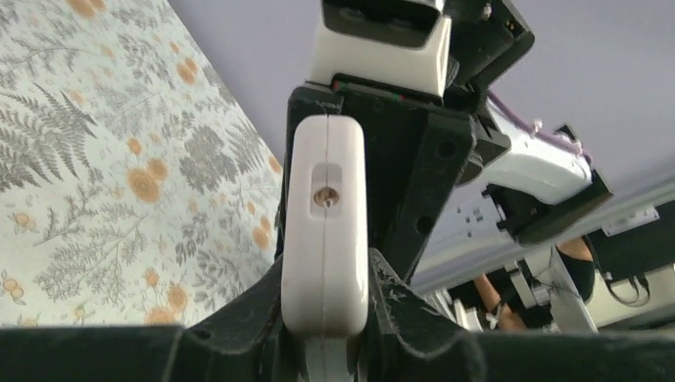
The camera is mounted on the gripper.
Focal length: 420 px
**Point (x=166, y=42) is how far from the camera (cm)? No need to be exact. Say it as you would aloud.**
seventy centimetres

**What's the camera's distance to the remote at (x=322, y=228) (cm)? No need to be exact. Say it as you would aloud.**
nine centimetres

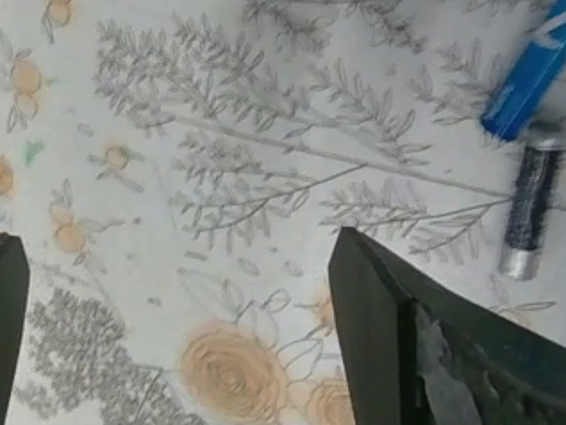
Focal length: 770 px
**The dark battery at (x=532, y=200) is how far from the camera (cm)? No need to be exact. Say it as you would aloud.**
twenty-one centimetres

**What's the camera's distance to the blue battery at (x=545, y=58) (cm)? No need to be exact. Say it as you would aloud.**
nineteen centimetres

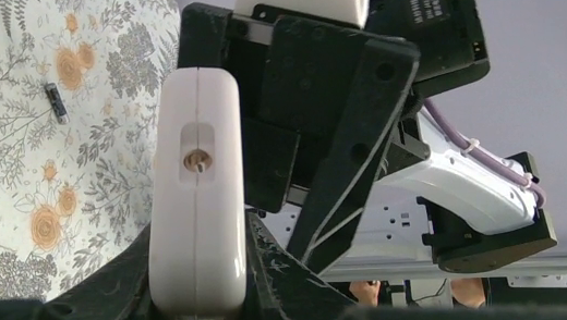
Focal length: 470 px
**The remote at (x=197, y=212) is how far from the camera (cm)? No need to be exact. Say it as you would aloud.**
eight centimetres

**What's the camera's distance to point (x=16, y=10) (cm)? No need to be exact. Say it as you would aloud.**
forty centimetres

